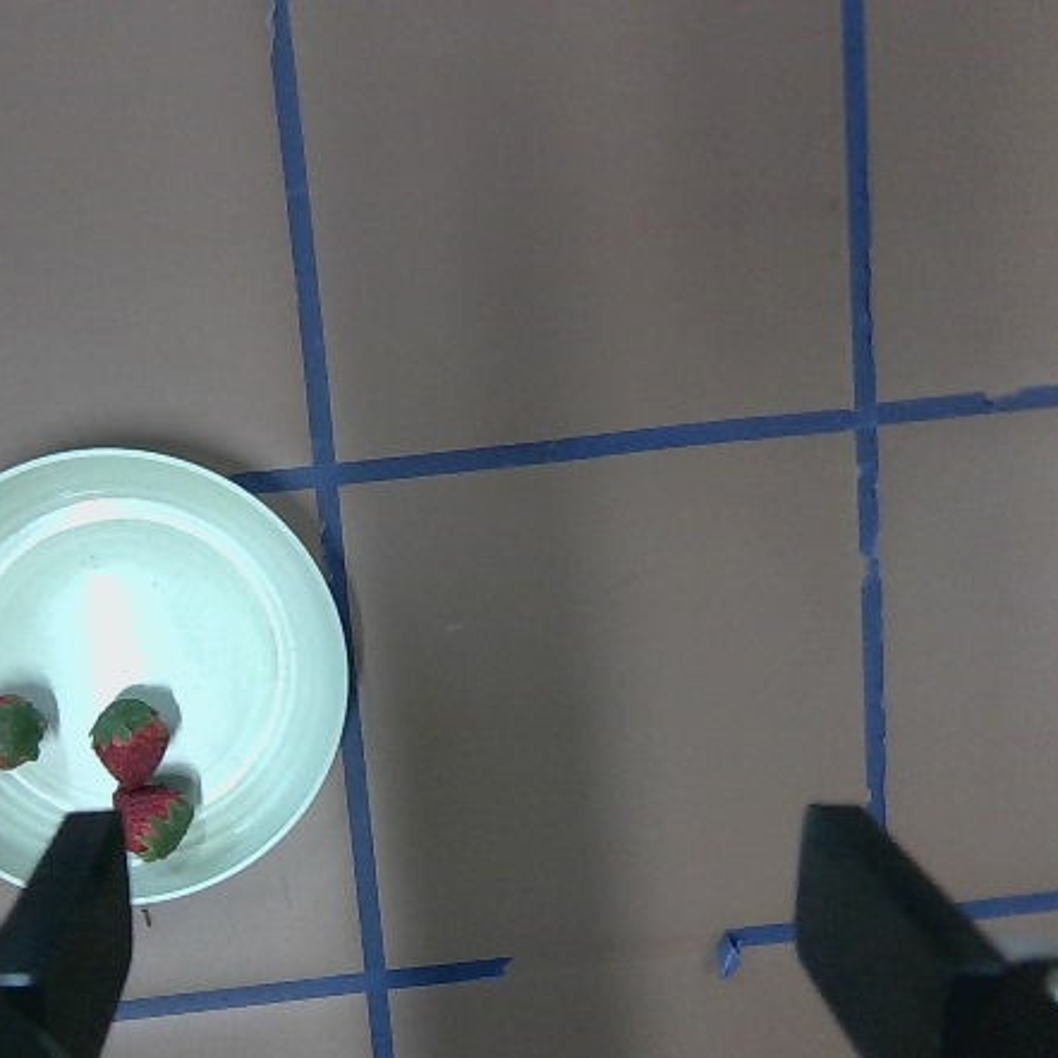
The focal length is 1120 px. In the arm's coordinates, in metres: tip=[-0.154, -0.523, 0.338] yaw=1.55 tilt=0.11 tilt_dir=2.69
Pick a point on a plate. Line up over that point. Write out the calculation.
Plate: pixel (92, 575)
Going straight down, the gripper lands at: (390, 575)
Error right in the image ≈ -0.129 m
Error up in the image ≈ 0.003 m
Image right, in the arm's axes = (cos(yaw), sin(yaw)) = (cos(1.55), sin(1.55)) = (0.021, 1.000)
Image up, in the arm's axes = (-sin(yaw), cos(yaw)) = (-1.000, 0.021)
Move = error right × image right + error up × image up = -0.129 × (0.021, 1.000) + 0.003 × (-1.000, 0.021) = (-0.006, -0.129) m
Target = tip + move = (-0.154, -0.523) + (-0.006, -0.129) = (-0.160, -0.652) m
Length of the move = √((-0.006)² + (-0.129)²) = 0.129 m
Already lined up (within 0.02 m)? 0.129 ≥ 0.02, so no
